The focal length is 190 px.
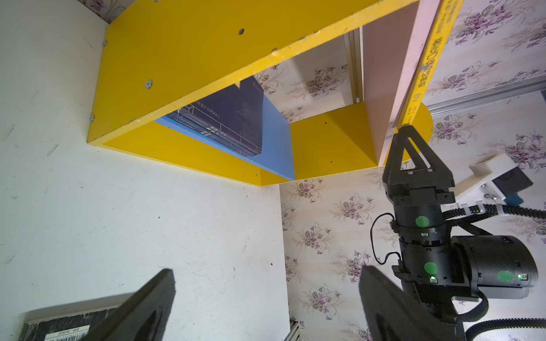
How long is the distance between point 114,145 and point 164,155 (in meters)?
0.084

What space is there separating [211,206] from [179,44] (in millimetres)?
344

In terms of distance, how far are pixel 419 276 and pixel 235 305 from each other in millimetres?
420

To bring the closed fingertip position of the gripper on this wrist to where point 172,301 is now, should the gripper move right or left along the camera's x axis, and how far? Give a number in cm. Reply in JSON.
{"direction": "left", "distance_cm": 4.7}

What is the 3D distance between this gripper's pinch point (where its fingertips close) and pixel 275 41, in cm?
15.8

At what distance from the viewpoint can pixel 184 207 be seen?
1.331 feet

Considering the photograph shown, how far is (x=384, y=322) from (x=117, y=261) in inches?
13.81

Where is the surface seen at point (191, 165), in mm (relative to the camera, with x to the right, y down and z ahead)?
(-175, -6, 430)

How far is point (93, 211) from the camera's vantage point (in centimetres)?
27.1

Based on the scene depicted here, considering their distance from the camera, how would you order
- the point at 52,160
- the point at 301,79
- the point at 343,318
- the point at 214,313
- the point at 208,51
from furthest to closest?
the point at 343,318
the point at 301,79
the point at 214,313
the point at 52,160
the point at 208,51

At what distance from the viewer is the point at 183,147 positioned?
41.8 centimetres

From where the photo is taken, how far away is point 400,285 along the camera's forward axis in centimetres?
68.6

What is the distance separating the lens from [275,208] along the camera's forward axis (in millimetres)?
812

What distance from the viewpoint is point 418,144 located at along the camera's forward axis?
0.848ft

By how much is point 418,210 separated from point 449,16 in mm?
213

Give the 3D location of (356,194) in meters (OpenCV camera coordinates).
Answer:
(0.376, 0.105, 0.824)

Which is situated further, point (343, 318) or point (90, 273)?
point (343, 318)

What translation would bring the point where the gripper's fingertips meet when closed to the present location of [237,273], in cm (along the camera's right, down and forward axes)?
(-8.6, 22.0, 43.1)

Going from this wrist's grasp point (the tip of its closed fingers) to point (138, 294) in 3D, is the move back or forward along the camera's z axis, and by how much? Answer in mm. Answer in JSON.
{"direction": "back", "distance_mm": 20}

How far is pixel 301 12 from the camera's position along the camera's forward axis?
0.481ft

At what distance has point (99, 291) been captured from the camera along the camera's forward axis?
10.27 inches

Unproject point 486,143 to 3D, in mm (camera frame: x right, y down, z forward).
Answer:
(761, -82, 670)

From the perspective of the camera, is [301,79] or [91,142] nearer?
[91,142]

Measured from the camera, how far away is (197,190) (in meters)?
0.445

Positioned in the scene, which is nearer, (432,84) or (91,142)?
(91,142)

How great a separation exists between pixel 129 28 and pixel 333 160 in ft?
1.806

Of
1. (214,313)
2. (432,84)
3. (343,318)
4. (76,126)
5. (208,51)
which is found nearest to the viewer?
(208,51)
